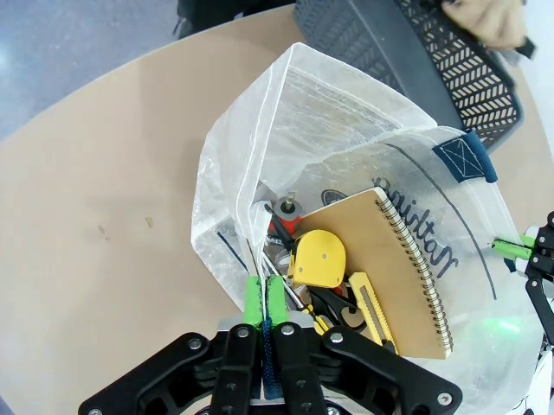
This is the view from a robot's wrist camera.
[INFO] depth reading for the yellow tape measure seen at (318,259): 31.5 centimeters.
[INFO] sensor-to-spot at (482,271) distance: 24.6 centimeters.
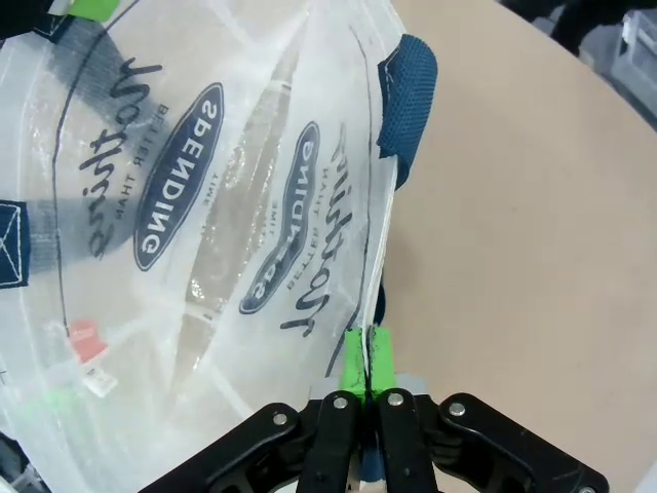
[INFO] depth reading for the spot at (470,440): 8.3 centimeters.
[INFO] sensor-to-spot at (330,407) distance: 9.6 centimeters.
